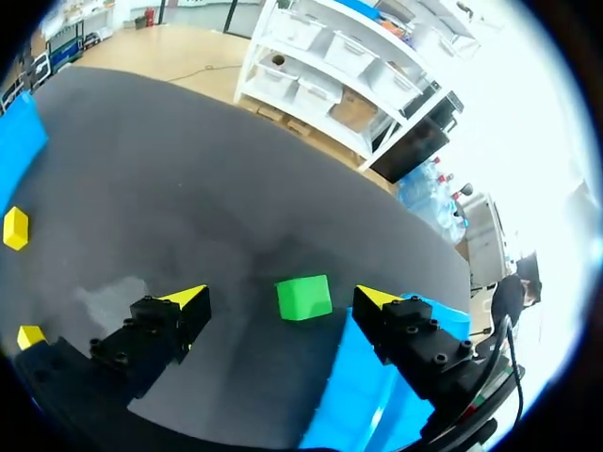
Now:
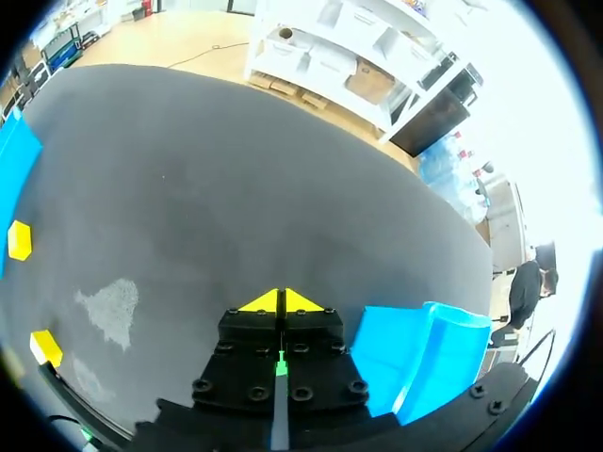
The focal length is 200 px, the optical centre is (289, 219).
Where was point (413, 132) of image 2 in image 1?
[392, 159]
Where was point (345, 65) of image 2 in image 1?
[331, 94]
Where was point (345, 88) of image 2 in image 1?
[329, 117]
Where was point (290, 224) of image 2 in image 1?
[287, 235]
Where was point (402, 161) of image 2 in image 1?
[382, 186]
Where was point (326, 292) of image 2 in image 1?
hidden
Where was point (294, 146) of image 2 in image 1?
[290, 170]
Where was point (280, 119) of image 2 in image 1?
[278, 145]
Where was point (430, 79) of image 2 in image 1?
[411, 108]
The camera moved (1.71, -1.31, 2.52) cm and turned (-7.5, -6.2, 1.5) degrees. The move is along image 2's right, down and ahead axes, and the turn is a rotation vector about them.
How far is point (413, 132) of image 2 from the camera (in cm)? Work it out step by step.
Match in image 1: (392, 159)
Lens distortion: too large to triangulate
Estimated depth ~ 113.7 cm
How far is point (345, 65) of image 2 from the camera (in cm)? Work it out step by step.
Match in image 1: (331, 94)
Lens distortion: too large to triangulate
Estimated depth ~ 86.6 cm
